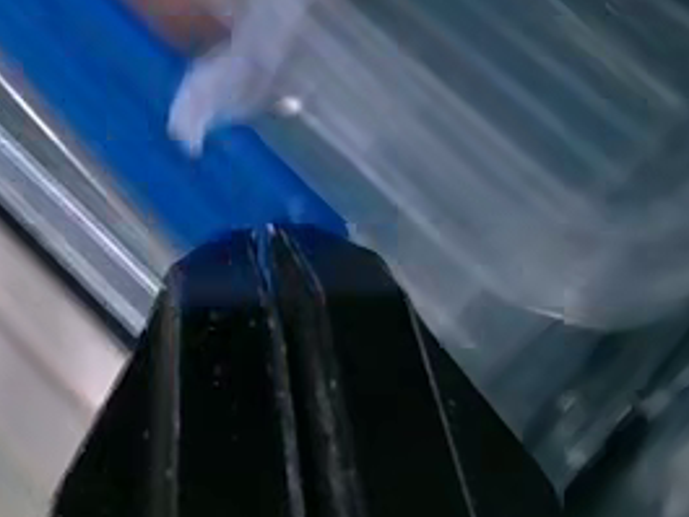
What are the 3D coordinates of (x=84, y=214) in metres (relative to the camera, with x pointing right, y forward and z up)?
(-0.038, 0.145, 0.006)

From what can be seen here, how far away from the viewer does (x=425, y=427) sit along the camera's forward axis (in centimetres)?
6.8

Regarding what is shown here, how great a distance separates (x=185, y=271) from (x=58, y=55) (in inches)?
2.31

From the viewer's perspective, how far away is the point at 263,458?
0.212 feet

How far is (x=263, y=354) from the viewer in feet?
0.235

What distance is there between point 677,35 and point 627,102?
0.022 metres

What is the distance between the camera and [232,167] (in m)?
0.112

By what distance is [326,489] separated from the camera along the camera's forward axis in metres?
0.064

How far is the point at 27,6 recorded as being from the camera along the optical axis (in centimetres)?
12.7

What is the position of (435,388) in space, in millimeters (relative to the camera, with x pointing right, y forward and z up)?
(6, 71, -9)

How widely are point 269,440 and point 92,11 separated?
0.229 feet

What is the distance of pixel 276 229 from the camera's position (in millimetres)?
89

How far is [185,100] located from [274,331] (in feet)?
0.148

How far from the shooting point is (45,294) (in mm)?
136

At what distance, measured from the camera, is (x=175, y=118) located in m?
0.115

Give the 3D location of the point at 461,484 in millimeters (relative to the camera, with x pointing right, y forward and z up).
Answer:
(7, 65, -14)
